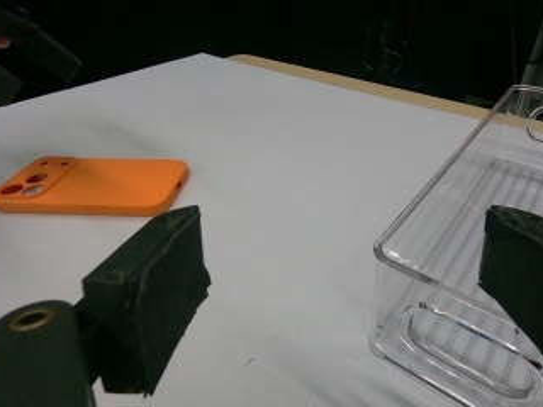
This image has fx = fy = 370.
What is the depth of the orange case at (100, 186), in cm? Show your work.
True span ≈ 15.2 cm
Edge pixels: (4, 184), (180, 188)
Apparent span = √((180 − 4)² + (188 − 184)²) = 176 px
Distance = focal length × true span ÷ apparent span = 370 × 15.2 ÷ 176 = 32.0 cm
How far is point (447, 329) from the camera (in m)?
0.203
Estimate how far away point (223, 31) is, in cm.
140.8
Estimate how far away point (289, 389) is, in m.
0.185
